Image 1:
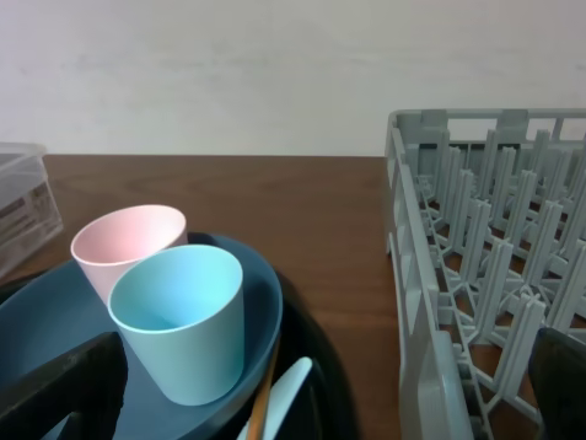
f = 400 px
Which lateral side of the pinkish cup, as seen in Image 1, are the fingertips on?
Right
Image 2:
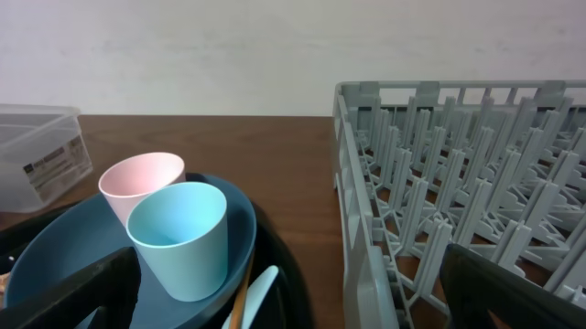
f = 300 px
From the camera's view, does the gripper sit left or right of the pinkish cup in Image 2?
Right
